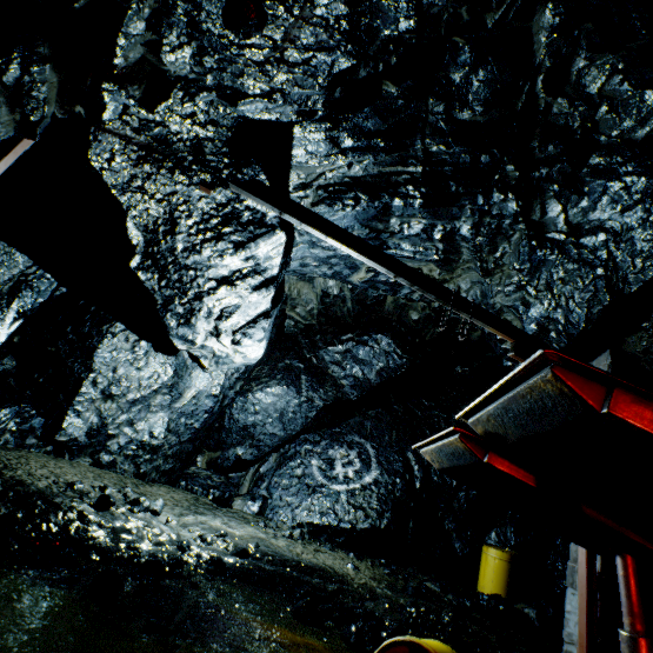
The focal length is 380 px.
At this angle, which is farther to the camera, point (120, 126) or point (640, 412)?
point (120, 126)

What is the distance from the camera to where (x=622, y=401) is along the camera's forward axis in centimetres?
177

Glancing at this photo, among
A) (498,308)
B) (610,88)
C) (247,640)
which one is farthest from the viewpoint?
(498,308)

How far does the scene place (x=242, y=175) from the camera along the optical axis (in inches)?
166

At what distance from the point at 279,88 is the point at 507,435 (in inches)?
126

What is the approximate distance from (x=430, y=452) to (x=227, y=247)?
3.61m

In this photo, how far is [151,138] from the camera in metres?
3.53

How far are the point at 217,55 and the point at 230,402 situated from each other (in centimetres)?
867

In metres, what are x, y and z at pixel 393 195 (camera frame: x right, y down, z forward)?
(1.03, -1.97, 5.82)

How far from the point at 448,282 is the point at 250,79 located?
6151mm

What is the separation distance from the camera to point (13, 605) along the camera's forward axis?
2.95m

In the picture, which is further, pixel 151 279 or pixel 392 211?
pixel 392 211

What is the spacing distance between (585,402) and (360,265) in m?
6.30

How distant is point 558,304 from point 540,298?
1.14ft

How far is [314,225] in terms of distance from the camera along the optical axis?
14.7 ft

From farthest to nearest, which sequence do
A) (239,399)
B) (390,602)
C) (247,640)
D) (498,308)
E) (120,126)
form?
(239,399), (498,308), (390,602), (247,640), (120,126)

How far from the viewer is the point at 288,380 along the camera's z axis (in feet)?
34.9

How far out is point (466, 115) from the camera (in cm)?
493

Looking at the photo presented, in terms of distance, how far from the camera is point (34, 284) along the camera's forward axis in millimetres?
6877

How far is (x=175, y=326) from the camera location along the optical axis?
6.04 metres

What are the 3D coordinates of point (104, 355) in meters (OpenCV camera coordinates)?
(-4.35, 0.60, 7.51)

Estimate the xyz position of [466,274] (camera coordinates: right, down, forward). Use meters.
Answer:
(2.91, -1.05, 7.77)

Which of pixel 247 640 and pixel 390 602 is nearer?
pixel 247 640
